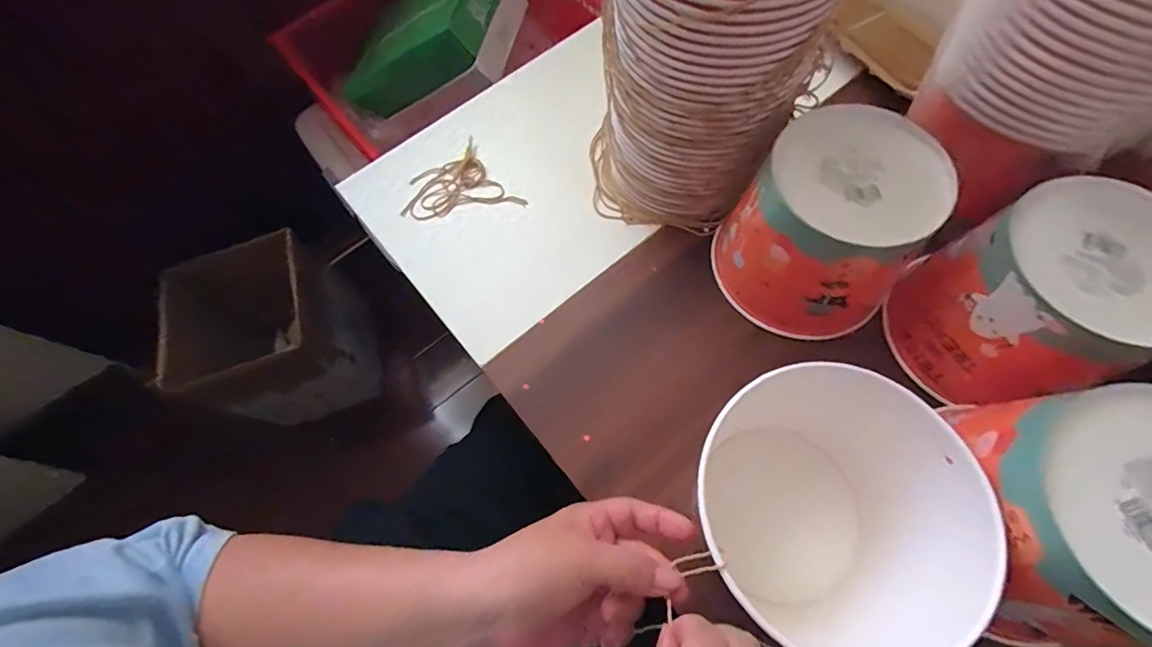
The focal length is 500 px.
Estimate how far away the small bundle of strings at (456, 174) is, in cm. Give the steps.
Opposite edges: (406, 204), (528, 204)
True span ≈ 13.6 cm
Span in pixels = 528 - 406 = 122 px
Depth = focal length · true span / span in pixels = 500 · 13.6 / 122 = 55.7 cm
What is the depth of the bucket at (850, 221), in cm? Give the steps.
Opposite edges: (910, 120), (753, 323)
True span ≈ 22.2 cm
Span in pixels = √((910 - 753)² + (323 - 120)²) = 257 px
Depth = focal length · true span / span in pixels = 500 · 22.2 / 257 = 43.2 cm
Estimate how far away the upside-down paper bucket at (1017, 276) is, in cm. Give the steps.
Opposite edges: (882, 308), (1151, 308)
True span ≈ 21.0 cm
Span in pixels = 1151 - 882 = 269 px
Depth = focal length · true span / span in pixels = 500 · 21.0 / 269 = 39.0 cm
